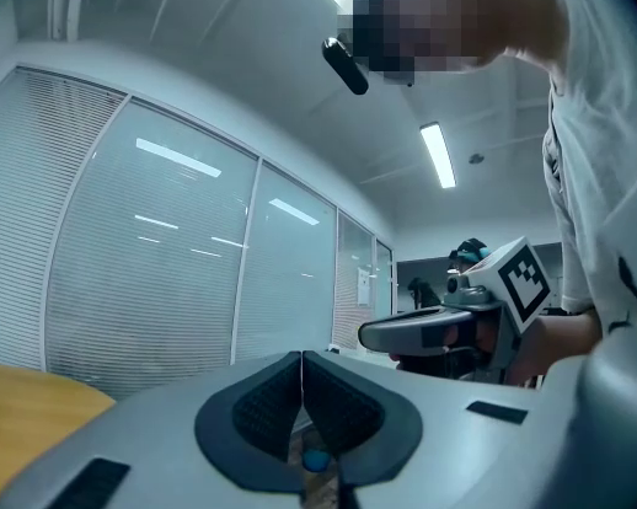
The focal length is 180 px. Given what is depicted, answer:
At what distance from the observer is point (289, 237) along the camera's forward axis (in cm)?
153.6

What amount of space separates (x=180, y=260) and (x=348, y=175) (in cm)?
238.7

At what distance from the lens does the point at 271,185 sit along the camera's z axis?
4.777ft

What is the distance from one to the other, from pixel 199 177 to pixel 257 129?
77.1 cm

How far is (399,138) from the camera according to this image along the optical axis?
2399 mm

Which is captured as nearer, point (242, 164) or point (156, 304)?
point (156, 304)

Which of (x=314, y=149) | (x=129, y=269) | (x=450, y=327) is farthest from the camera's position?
(x=314, y=149)

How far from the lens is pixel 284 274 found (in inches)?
56.94

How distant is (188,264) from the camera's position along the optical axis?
913 millimetres

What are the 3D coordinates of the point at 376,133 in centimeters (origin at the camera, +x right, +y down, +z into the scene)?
(85.5, -173.2, 238.9)

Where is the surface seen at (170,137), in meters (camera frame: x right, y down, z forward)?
(-0.907, -0.761, 0.856)

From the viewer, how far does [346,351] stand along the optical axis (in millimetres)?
1730

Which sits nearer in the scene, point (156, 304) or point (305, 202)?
point (156, 304)

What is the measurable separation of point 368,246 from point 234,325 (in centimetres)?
215.7

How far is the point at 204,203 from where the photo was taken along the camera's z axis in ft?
3.356

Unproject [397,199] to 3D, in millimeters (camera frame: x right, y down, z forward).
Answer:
(1685, -1164, 3772)

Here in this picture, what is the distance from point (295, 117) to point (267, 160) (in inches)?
35.35

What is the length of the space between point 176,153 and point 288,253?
3.551ft

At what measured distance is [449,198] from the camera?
3.118 m

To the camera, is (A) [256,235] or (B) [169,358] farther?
(A) [256,235]

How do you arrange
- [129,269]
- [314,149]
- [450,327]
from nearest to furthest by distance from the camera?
1. [450,327]
2. [129,269]
3. [314,149]

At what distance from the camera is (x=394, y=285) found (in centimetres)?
343.6

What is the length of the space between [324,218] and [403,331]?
1.848m
